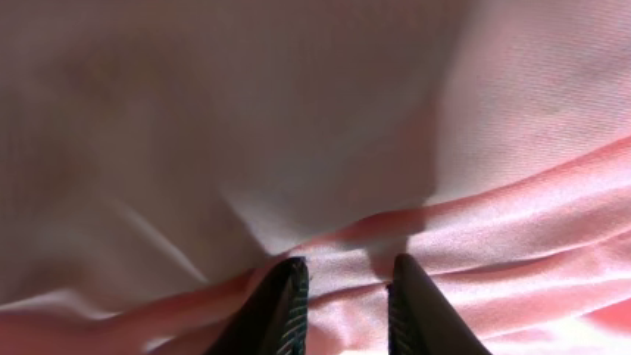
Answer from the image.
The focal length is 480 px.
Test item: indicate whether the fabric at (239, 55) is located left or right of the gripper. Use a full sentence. The fabric at (239, 55) is positioned to the gripper's left.
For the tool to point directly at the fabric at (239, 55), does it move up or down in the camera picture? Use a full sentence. Aiming the end effector at the fabric at (239, 55) requires, in the camera image, a move up.
